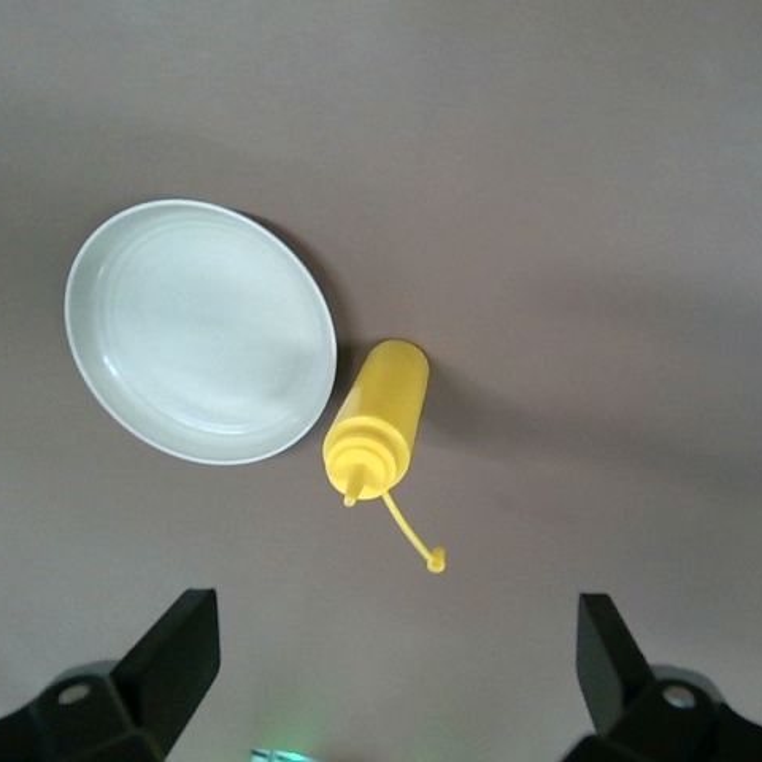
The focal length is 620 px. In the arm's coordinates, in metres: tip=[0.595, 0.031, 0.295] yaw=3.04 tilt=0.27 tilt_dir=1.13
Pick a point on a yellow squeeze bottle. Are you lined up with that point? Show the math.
Yellow squeeze bottle: pixel (370, 437)
Where the gripper would land: (462, 317)
Error right in the image ≈ -0.040 m
Error up in the image ≈ -0.026 m
Image right, in the arm's axes = (cos(yaw), sin(yaw)) = (cos(3.04), sin(3.04)) = (-0.995, 0.101)
Image up, in the arm's axes = (-sin(yaw), cos(yaw)) = (-0.101, -0.995)
Move = error right × image right + error up × image up = -0.040 × (-0.995, 0.101) + (-0.026) × (-0.101, -0.995) = (0.042, 0.022) m
Target = tip + move = (0.595, 0.031) + (0.042, 0.022) = (0.637, 0.053) m
Distance to move = √(0.042² + 0.022²) = 0.047 m
Lined up (within 0.02 m)? 0.047 ≥ 0.02, so no
